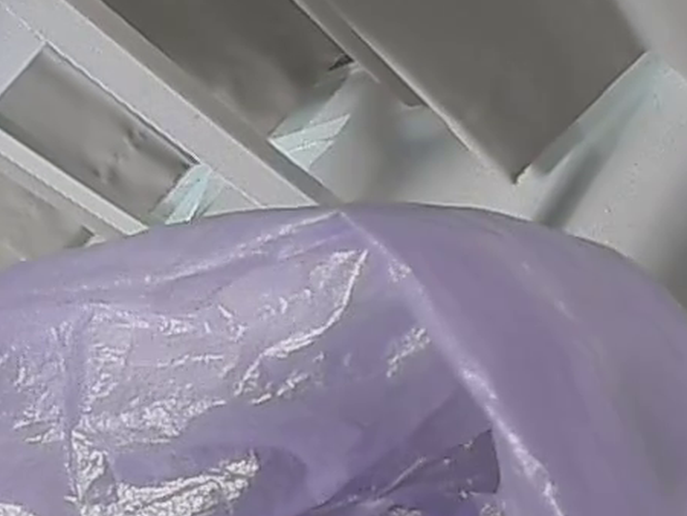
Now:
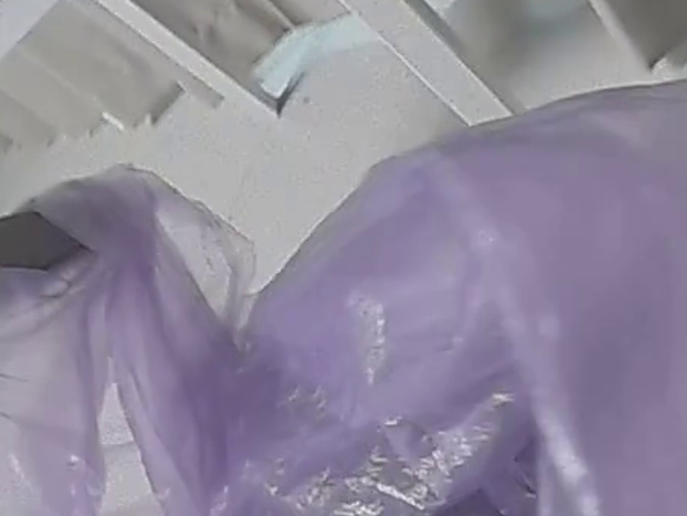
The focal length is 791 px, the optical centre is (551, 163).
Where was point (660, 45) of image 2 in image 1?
[520, 156]
